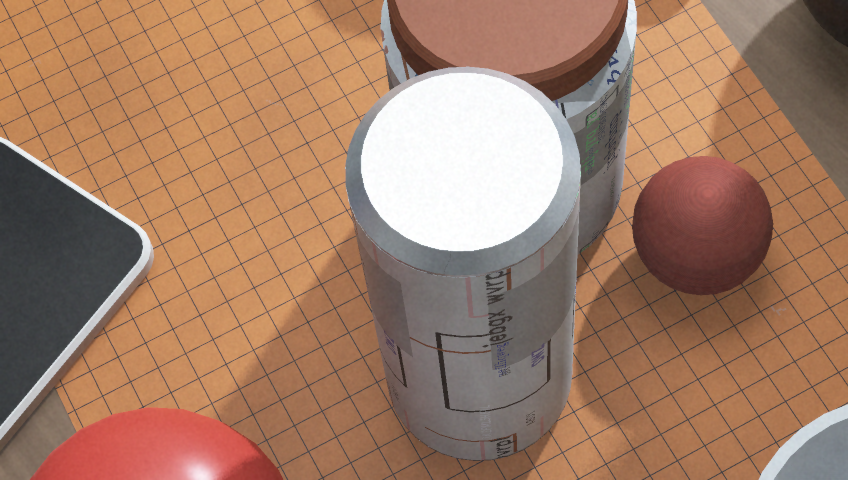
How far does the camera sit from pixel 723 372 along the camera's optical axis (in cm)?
52.6

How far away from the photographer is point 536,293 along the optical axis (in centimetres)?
42.3

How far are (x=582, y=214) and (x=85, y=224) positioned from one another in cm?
15.0

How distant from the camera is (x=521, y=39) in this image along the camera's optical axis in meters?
0.45

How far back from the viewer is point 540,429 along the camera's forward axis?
50.9 centimetres

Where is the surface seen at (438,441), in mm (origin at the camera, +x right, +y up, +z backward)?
(4, -56, -507)

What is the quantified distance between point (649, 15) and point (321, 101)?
4.21 inches

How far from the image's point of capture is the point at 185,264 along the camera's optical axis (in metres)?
0.55

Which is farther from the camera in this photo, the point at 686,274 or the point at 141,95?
the point at 141,95

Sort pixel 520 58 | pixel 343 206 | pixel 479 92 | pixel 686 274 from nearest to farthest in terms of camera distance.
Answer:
pixel 479 92, pixel 520 58, pixel 686 274, pixel 343 206

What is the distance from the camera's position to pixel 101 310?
0.54 meters

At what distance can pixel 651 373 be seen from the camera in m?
0.53

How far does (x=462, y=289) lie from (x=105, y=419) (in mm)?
118

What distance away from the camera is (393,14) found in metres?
0.45

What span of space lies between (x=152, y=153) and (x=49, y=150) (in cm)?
3.3

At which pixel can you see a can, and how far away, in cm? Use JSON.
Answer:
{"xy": [469, 256], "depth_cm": 39.9}

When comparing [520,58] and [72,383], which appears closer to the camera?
[520,58]

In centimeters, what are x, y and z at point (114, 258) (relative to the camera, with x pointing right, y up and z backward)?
(-9.2, -0.5, -54.3)
